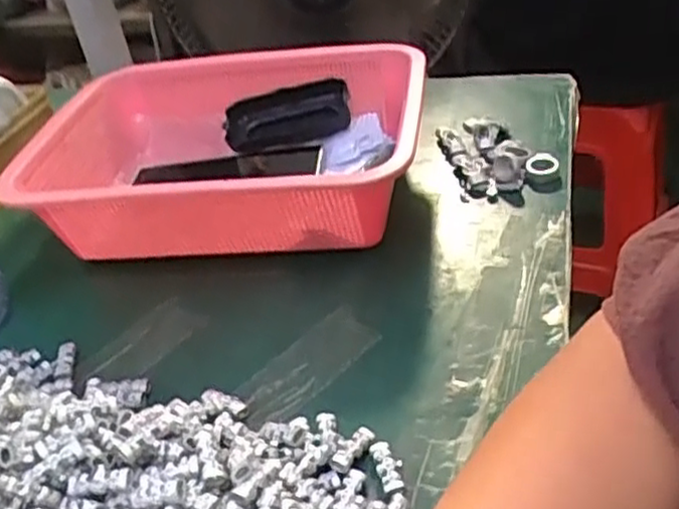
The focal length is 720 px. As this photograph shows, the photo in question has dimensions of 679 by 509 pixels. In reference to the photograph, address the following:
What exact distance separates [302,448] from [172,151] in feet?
1.170

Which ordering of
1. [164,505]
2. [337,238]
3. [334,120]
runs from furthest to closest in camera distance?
[334,120], [337,238], [164,505]

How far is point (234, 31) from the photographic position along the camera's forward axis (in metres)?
1.055

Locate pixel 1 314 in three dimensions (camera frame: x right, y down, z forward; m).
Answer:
(-0.244, 0.043, 0.540)

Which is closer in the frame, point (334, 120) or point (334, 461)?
point (334, 461)

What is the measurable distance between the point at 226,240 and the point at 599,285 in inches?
39.97

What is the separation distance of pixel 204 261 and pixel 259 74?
0.194 metres

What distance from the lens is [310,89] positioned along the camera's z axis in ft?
2.062

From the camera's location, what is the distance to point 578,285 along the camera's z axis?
53.27 inches

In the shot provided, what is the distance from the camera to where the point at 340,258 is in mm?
530

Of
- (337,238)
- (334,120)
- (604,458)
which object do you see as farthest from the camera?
(334,120)

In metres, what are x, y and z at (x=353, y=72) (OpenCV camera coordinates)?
(0.012, -0.152, 0.606)

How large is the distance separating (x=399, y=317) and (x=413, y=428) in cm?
9.0

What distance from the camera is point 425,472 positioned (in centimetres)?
37.2

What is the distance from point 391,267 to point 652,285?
23.8 cm

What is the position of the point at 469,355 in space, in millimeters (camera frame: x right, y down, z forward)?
(78, 61, 431)

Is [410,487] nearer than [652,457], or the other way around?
[652,457]

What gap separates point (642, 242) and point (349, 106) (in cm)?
35.1

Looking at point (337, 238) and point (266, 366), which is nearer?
point (266, 366)

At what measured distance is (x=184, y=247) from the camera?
542mm

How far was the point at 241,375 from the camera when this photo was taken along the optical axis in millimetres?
452

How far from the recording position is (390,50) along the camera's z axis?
1.983 feet

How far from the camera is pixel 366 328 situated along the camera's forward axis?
46.6 cm
